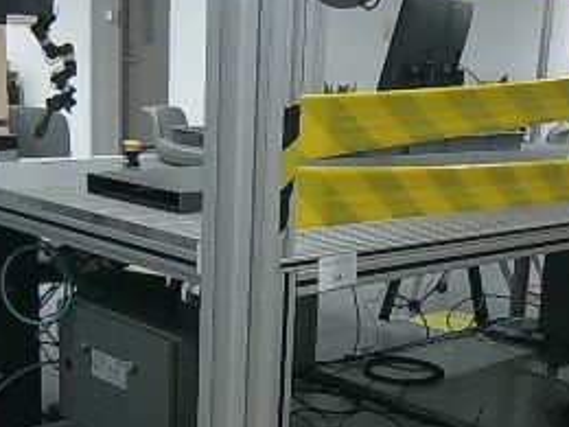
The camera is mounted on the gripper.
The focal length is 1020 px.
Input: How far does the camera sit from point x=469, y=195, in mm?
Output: 1760 millimeters.
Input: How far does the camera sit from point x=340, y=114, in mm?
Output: 1534 millimeters.
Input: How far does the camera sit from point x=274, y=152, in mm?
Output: 563 millimeters.
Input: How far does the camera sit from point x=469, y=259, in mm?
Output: 1731 millimeters.
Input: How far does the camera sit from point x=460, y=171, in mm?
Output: 1738 millimeters.
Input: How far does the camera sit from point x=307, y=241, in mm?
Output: 1582 millimeters.
